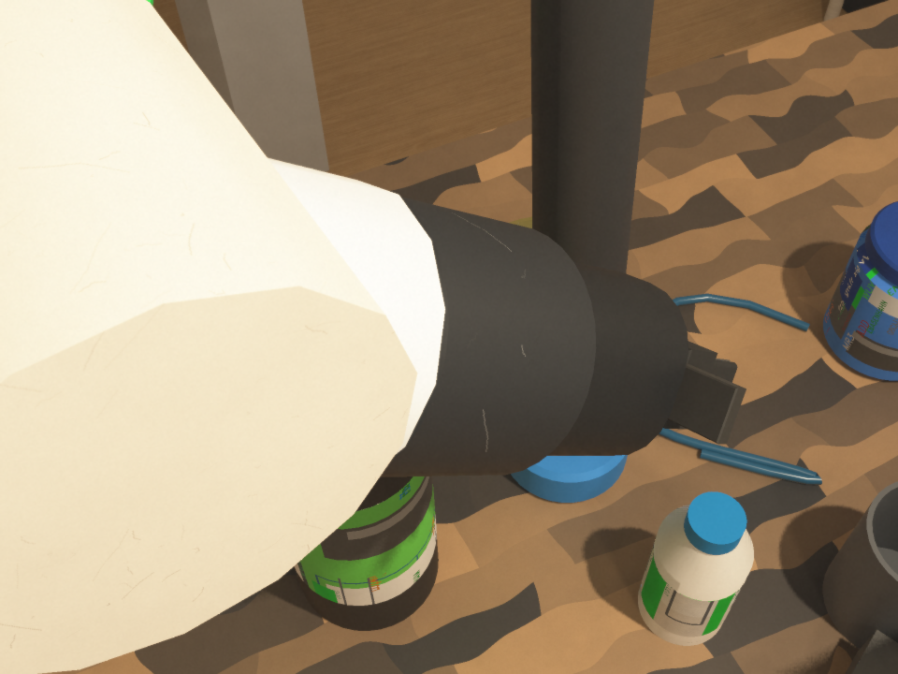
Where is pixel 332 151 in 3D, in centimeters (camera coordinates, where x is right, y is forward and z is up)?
(-23.0, 199.4, 36.7)

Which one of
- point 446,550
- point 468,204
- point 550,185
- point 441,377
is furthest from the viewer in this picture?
point 468,204

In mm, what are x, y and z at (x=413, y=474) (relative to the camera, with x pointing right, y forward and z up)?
(-9, 262, -36)

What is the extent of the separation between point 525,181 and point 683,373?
0.54 meters

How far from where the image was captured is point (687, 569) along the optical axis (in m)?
0.53

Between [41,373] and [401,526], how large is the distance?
39.1cm

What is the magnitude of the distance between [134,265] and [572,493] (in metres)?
0.52

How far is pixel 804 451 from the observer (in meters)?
0.68

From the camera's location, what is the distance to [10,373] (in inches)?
5.44

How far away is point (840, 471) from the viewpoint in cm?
66.6

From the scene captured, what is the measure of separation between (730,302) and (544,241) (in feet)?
1.64

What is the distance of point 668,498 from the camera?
657mm

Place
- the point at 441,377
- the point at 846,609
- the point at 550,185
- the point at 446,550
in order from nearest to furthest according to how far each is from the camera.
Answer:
the point at 441,377
the point at 550,185
the point at 846,609
the point at 446,550

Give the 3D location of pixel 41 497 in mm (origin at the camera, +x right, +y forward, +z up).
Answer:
(-64, 160, -25)

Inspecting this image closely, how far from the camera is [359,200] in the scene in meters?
0.23

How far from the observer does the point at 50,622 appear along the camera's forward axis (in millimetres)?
186

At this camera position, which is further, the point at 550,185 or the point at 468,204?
the point at 468,204

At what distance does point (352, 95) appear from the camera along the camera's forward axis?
6.867 feet

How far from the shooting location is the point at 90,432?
15.5 centimetres

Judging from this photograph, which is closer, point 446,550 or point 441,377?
point 441,377

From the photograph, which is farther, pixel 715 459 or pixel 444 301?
pixel 715 459

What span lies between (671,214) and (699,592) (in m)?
0.36
